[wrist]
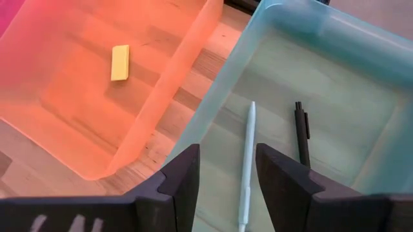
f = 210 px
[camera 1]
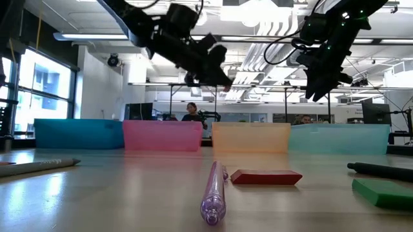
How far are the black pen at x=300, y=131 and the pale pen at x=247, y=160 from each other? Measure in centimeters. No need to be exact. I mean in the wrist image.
7 centimeters
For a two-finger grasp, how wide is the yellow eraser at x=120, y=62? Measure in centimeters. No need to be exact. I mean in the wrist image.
2 centimeters
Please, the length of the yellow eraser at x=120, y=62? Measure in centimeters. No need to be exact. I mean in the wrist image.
5 centimeters
